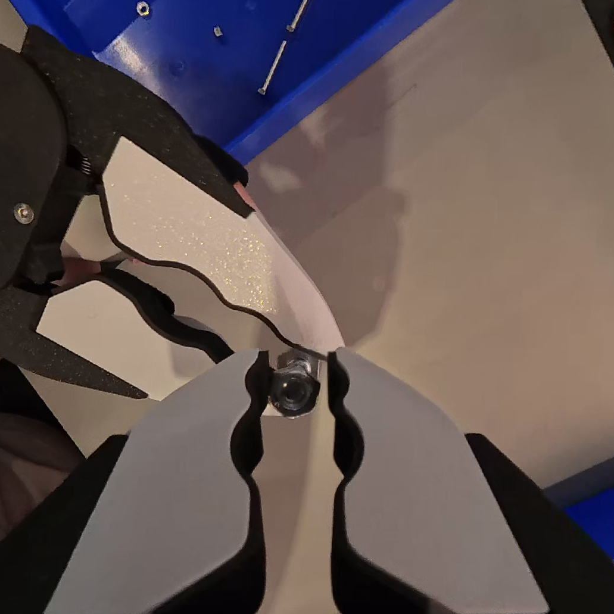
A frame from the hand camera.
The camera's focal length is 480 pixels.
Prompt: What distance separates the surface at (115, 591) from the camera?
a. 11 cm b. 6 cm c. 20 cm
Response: b

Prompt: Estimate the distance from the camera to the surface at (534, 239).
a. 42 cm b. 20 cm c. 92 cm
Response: a

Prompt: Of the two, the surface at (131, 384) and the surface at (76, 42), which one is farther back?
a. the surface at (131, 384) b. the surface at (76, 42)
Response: b

